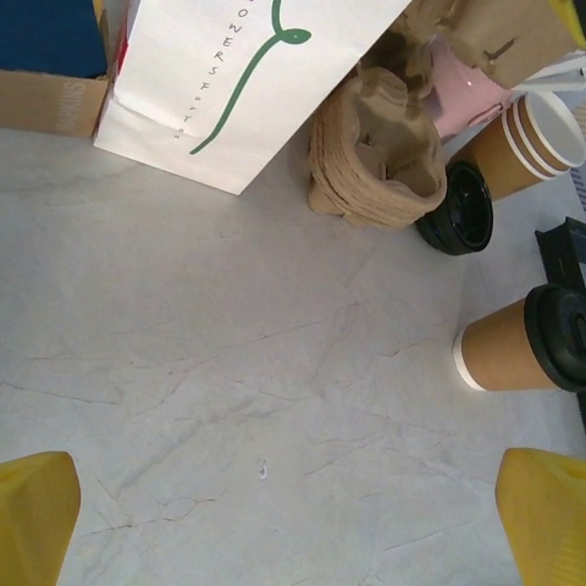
If this photo were printed and then turned round through a full circle, which side would the cup be on, left or right?
A) left
B) right
B
Which side edge of the image is the cup close to, right or left?
A) left
B) right
B
